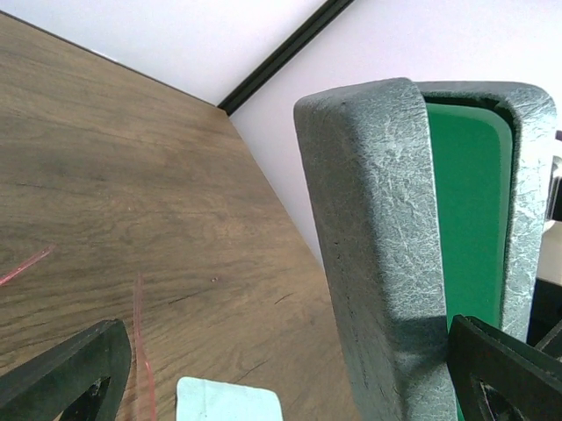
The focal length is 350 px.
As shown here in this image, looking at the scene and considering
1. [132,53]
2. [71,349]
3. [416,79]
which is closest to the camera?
[71,349]

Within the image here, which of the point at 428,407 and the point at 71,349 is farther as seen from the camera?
the point at 428,407

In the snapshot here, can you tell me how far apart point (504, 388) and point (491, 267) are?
3.3cm

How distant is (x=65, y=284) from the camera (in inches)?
10.92

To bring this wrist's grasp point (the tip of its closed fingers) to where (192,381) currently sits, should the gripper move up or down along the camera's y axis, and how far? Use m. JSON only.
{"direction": "down", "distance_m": 0.122}

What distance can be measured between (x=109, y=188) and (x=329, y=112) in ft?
1.18

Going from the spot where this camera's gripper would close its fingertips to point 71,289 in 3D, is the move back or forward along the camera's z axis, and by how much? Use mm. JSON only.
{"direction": "forward", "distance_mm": 183}

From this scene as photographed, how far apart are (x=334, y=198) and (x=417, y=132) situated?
0.03 metres

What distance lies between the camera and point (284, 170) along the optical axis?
815 mm

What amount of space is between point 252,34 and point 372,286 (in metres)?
0.74

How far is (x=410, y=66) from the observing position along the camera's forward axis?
0.70 metres

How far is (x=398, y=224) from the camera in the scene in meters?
0.08

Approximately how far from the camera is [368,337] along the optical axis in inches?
4.14

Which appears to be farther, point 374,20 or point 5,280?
point 374,20

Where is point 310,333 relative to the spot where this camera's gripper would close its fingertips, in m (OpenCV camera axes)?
(0.039, 0.151, 0.437)

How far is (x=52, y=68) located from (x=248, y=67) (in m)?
0.45

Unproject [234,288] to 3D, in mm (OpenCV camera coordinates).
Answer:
(-66, 97, 449)

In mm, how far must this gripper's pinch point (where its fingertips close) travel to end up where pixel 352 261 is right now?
28

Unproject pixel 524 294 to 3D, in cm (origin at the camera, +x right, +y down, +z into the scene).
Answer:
(6.8, 2.3, 9.6)

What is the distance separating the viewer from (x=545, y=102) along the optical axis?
0.08 metres

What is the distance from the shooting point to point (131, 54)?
1.938ft

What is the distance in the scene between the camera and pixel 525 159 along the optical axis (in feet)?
0.27

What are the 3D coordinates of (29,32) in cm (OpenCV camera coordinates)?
(-31.9, -22.6, 42.7)

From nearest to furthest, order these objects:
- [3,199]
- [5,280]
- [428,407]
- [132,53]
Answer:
1. [428,407]
2. [5,280]
3. [3,199]
4. [132,53]

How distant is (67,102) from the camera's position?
40.7 centimetres

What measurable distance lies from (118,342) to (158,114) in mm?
535

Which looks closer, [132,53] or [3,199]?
[3,199]
